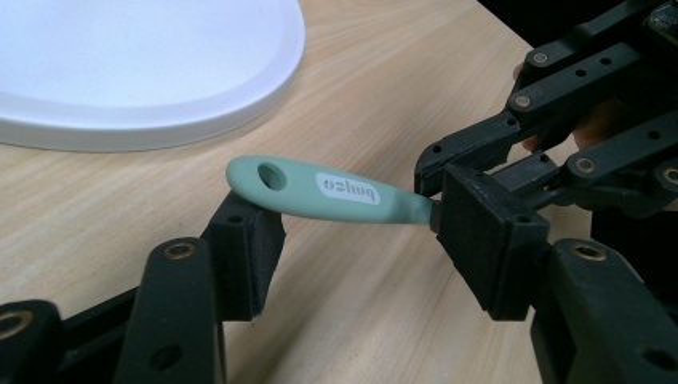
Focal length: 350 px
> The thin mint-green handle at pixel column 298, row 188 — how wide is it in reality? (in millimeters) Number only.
12
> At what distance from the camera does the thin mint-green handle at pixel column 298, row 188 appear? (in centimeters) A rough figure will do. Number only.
7
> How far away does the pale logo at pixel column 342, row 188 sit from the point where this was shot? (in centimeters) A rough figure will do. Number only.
8
